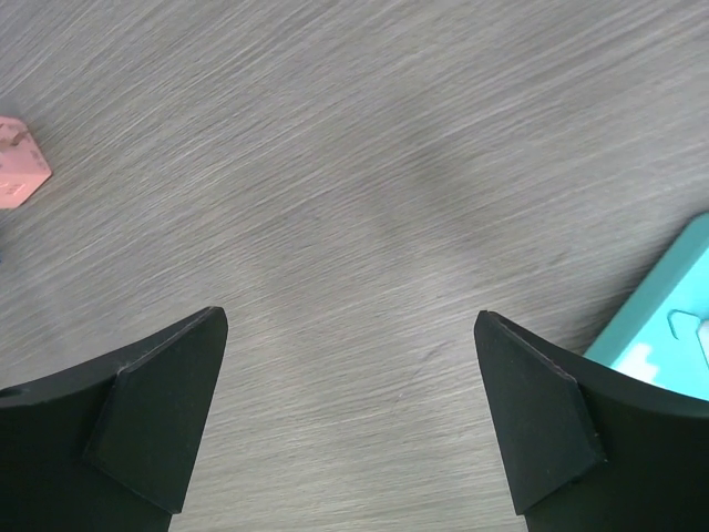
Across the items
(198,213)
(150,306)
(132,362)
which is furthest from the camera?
(150,306)

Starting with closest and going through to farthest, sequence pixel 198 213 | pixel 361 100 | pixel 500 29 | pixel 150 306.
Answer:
pixel 500 29, pixel 361 100, pixel 198 213, pixel 150 306

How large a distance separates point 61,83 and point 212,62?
0.154 metres

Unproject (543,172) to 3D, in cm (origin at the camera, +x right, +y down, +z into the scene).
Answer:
(11.6, -5.8, 26.8)

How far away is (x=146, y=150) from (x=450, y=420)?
32.2 centimetres

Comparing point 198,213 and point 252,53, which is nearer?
point 252,53

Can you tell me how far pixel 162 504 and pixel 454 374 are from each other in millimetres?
238

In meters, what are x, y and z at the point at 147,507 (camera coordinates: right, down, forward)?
(-0.046, 0.054, 0.096)

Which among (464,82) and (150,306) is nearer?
(464,82)

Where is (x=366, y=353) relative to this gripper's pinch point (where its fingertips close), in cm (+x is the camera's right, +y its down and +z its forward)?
(1.0, 4.8, 17.8)

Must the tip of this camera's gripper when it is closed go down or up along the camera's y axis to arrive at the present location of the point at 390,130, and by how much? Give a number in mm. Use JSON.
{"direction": "up", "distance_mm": 109}

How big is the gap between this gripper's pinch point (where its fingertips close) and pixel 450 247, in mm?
162

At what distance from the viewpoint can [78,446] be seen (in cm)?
7.2

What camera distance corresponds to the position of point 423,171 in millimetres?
291

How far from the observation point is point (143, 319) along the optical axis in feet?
1.281

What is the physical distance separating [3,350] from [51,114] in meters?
0.260

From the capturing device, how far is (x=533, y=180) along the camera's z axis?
27.1cm

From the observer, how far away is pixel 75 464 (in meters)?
0.071

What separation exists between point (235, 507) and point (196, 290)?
0.205 metres

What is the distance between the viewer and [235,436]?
0.381 m

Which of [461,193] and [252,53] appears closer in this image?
[461,193]

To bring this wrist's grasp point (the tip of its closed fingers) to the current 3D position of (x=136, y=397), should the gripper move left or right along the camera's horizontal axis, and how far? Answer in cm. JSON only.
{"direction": "left", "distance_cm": 4.3}

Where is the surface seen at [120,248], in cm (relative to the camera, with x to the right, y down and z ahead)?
(-21.0, -1.5, 38.4)

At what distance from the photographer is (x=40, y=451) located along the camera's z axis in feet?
0.207

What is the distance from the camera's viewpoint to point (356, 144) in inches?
11.89

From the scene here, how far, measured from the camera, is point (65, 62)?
36.5 cm

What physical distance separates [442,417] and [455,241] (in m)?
0.131
